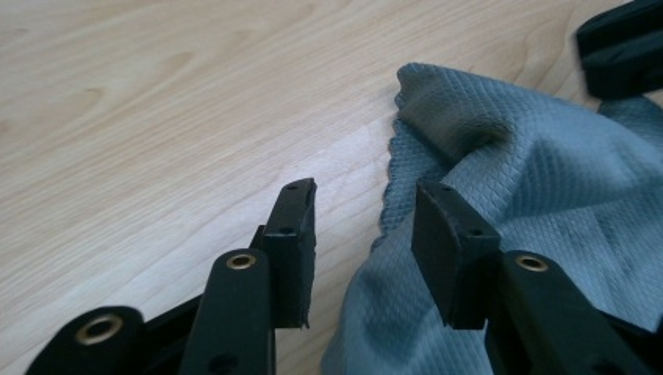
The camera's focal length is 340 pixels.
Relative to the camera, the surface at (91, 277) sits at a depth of 133 millimetres.
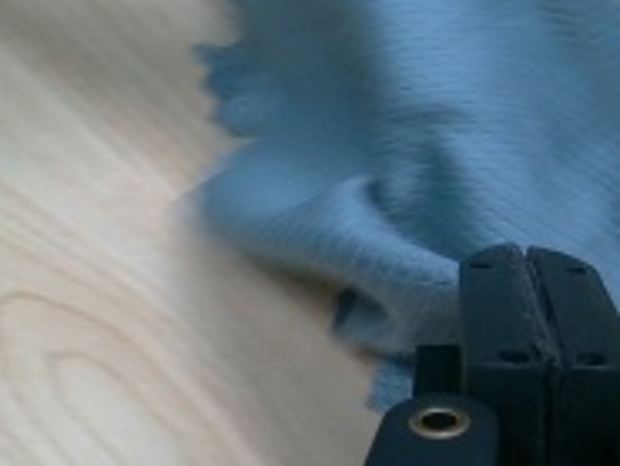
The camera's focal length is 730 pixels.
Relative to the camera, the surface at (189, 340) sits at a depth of 173 millimetres.
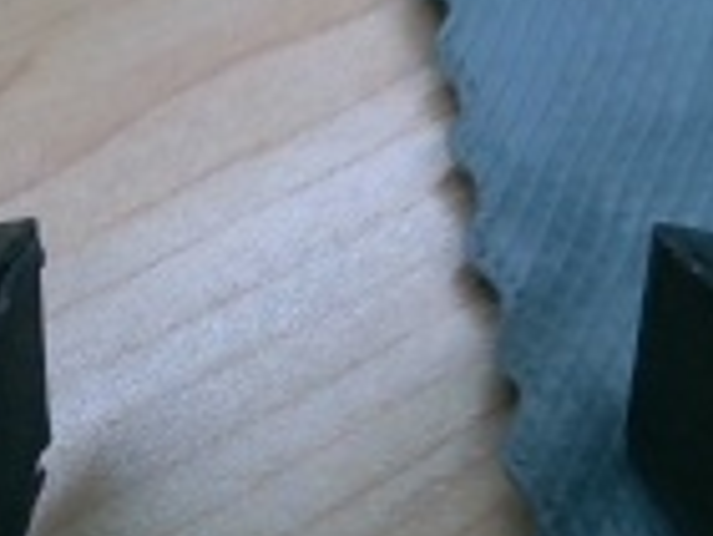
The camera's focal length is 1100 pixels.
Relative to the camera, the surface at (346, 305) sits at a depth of 124 millimetres.
